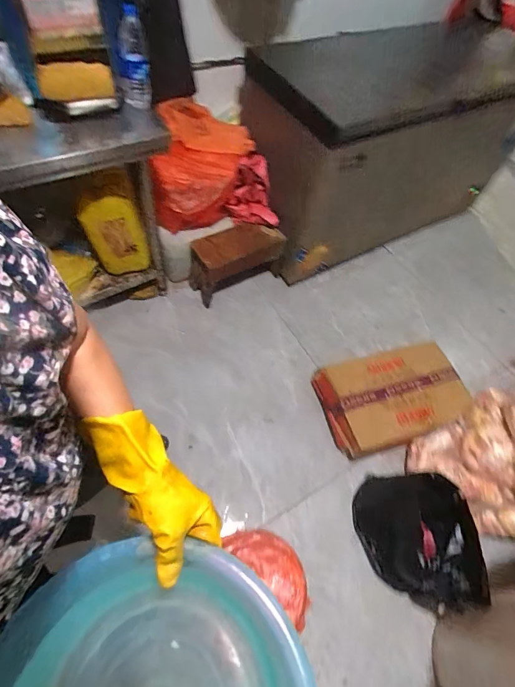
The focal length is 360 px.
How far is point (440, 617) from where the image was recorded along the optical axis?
3.928 feet

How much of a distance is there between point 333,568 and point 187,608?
912 millimetres

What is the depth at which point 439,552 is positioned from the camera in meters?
1.256

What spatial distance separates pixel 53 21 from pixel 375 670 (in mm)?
2288

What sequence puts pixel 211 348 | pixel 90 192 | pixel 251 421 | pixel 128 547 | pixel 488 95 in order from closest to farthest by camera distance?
pixel 128 547, pixel 90 192, pixel 251 421, pixel 211 348, pixel 488 95

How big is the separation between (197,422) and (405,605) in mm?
980

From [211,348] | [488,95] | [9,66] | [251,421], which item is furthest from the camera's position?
[488,95]

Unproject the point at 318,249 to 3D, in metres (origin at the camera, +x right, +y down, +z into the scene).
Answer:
(0.336, -0.517, 1.980)

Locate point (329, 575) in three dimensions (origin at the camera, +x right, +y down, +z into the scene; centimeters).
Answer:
(24.8, 79.8, 124.4)

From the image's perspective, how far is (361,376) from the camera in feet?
5.002

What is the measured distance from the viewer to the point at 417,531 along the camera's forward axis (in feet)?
4.073

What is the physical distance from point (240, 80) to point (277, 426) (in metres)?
1.763

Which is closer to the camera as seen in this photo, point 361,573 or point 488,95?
point 361,573

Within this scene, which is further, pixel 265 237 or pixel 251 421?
pixel 265 237

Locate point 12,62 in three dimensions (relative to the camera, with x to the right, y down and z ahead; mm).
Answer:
(-734, -845, 1085)

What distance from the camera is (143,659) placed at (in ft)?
1.576

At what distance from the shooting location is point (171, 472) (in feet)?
1.476

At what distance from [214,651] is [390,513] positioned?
99.4cm

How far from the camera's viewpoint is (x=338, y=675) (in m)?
1.117

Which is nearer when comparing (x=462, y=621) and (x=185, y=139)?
(x=462, y=621)

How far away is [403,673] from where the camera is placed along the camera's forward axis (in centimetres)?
112.3

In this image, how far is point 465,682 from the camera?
108.5cm

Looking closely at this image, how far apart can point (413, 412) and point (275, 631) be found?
117.4cm
